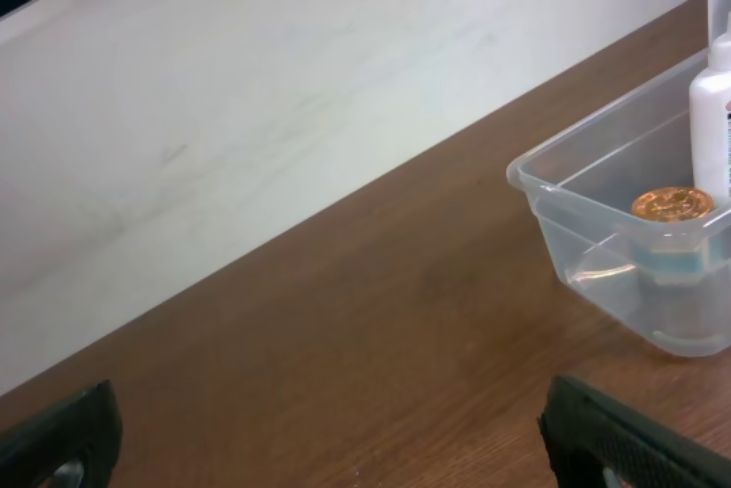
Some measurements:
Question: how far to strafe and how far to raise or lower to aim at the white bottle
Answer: Right by 9.3 inches, up by 1.7 inches

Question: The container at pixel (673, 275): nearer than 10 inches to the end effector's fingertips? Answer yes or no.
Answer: Yes

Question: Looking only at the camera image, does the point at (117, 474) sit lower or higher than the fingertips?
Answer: Lower

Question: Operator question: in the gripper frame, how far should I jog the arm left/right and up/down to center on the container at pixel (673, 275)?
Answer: Right by 6.5 inches, down by 1.3 inches

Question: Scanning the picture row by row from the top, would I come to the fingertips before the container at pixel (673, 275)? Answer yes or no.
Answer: No

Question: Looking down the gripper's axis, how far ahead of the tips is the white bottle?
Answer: 8.0 inches

